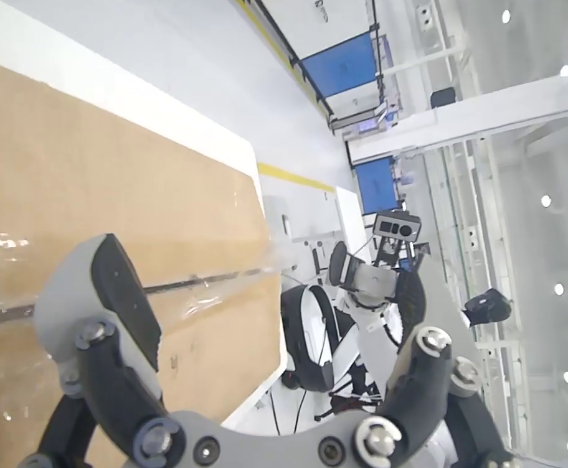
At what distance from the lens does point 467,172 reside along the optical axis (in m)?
6.930

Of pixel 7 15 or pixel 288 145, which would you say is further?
pixel 288 145

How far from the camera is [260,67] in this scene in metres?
2.837

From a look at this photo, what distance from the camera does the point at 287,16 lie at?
10.125ft

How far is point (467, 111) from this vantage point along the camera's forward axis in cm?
593.8

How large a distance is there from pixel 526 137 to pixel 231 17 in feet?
21.818

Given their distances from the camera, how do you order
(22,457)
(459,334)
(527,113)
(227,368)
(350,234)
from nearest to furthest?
(459,334)
(22,457)
(227,368)
(350,234)
(527,113)

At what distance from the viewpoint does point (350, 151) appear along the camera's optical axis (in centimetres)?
693.4

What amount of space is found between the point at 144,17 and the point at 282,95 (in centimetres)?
206.9

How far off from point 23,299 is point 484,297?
7.214 ft

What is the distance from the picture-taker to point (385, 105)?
5.515 m

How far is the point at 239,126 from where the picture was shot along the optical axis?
2194 millimetres

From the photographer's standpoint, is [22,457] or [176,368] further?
[176,368]

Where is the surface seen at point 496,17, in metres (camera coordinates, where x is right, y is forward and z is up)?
(4.180, 5.732, 4.269)

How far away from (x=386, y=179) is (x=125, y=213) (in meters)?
7.487

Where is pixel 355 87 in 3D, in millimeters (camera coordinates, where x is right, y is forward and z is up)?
(1157, 4920, 2392)

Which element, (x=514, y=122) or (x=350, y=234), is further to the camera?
(x=514, y=122)

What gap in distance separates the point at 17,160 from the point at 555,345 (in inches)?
319.26

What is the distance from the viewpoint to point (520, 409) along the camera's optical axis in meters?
5.987

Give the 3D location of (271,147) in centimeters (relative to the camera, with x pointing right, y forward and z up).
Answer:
(-11.6, 274.5, 79.6)

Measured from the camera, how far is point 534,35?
5.297 metres

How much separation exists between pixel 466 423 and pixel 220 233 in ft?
0.787

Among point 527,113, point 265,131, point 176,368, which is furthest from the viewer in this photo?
point 527,113
